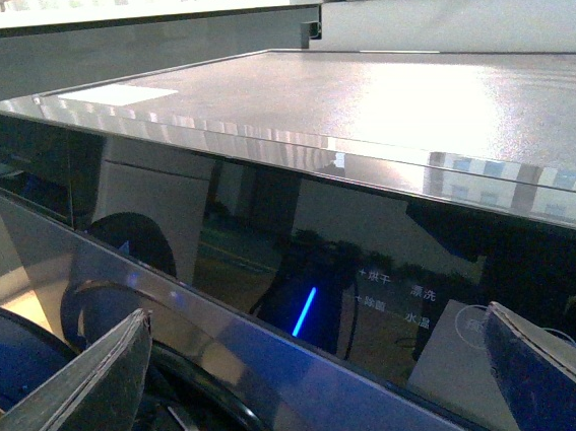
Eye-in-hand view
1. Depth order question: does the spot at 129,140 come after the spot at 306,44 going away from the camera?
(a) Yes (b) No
b
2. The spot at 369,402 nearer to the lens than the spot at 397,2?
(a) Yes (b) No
a
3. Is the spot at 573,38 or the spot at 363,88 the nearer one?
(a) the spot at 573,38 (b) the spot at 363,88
b
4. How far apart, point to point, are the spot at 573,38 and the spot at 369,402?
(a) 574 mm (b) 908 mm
a
